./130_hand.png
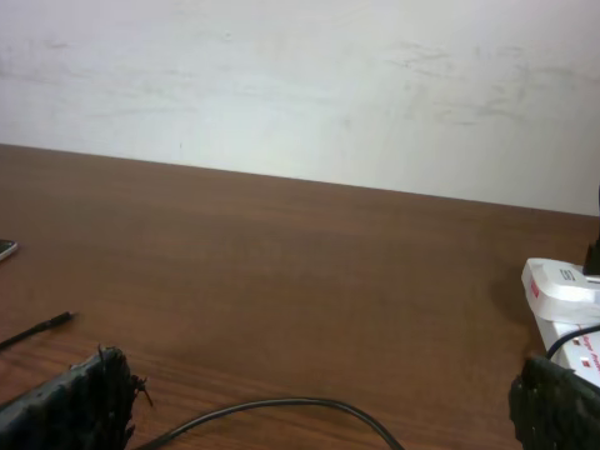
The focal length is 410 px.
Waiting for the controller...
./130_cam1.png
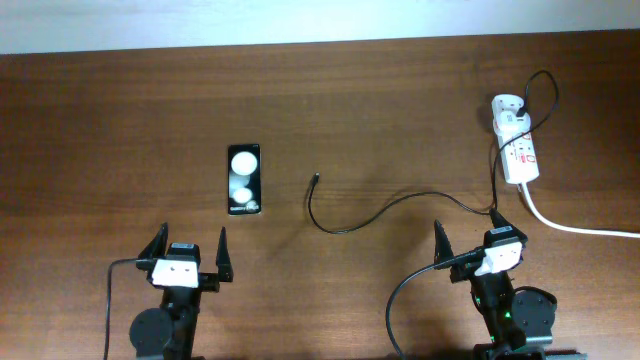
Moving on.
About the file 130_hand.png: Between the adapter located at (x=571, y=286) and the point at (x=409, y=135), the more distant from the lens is the point at (x=409, y=135).
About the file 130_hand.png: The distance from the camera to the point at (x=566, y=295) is 13.0 in.
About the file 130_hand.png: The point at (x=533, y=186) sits 22.5 in from the camera.
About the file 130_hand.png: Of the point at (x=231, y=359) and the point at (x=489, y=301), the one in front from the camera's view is the point at (x=231, y=359).
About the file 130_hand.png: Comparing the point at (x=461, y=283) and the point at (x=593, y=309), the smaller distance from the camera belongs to the point at (x=593, y=309).
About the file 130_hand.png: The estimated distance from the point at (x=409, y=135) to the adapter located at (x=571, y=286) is 12.5 in.
